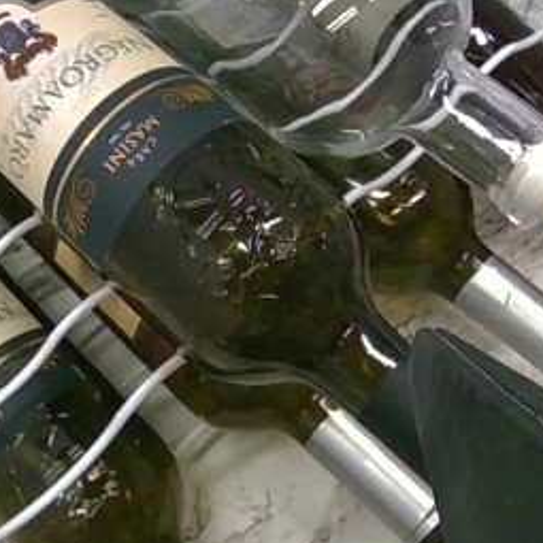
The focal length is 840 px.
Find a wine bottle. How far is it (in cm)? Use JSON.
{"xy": [158, 179], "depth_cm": 25.6}
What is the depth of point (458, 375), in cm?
12.5
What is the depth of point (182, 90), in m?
0.27
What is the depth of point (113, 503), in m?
0.32
